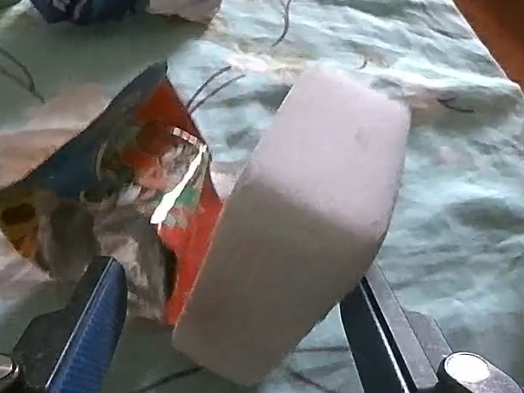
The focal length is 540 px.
If the arm must grab whichever item is horizontally nearer the left edge of the image, which does it take, the colourful snack wrapper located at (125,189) or the white foam block located at (303,220)? Answer in JSON.
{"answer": "the colourful snack wrapper"}

If we keep only the pixel columns to the left of the white foam block located at (303,220)'s center, is the colourful snack wrapper's center kept? Answer in JSON.
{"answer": "yes"}

If the camera's far clipping plane were pulled steadily inward, which of the white foam block located at (303,220) or the colourful snack wrapper would get clipped first? Answer in JSON.
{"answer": "the colourful snack wrapper"}

